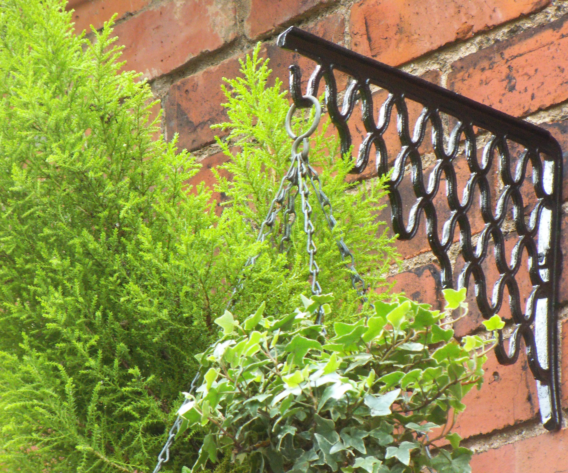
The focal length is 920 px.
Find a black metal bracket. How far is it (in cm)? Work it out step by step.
Position in the image: (479, 177)
Endpoints: (295, 27), (559, 427)
Size in pixels = √((559 − 295)² + (427 − 27)²) = 479 px
True size ≈ 36.9 cm
Depth = focal length × true size / size in pixels = 920 × 36.9 / 479 = 70.9 cm
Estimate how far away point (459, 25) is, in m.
0.875
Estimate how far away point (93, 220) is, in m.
0.667
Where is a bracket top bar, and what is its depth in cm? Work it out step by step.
Position in the image: (417, 90)
Endpoints: (281, 35), (560, 151)
Size in pixels = √((560 − 281)² + (151 − 35)²) = 302 px
True size ≈ 21.7 cm
Depth = focal length × true size / size in pixels = 920 × 21.7 / 302 = 66.1 cm
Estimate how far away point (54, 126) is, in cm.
66.8
